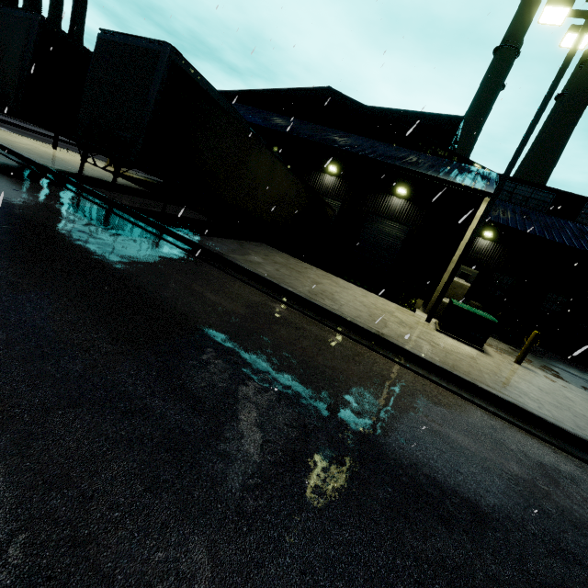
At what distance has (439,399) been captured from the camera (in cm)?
547

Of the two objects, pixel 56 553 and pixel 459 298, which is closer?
pixel 56 553

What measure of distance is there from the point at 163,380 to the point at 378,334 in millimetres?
5042

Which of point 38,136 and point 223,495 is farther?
point 38,136

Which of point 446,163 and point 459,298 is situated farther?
point 446,163

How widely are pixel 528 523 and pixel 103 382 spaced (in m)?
4.81

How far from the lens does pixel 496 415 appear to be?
5.68 metres

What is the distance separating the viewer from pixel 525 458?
15.0 feet

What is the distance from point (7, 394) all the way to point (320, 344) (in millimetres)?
4429

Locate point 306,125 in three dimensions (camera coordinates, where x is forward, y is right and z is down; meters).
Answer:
(19.45, 0.82, -11.16)

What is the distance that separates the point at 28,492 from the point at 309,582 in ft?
6.26

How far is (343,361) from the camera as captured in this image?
17.9 feet

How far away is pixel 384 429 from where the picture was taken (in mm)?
3924

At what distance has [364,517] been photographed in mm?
2576

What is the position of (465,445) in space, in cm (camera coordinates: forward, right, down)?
(430, 251, 221)

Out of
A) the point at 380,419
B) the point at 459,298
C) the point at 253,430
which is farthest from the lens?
the point at 459,298

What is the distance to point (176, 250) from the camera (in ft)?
27.4

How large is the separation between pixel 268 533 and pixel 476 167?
67.7 feet

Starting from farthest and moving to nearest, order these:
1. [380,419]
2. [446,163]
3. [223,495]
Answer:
[446,163]
[380,419]
[223,495]

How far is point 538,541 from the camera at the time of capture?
3068 mm

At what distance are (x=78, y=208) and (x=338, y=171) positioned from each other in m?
16.4

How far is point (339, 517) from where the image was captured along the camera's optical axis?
2490 millimetres

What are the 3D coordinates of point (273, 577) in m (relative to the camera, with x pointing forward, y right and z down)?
(1.92, -0.14, 1.85)
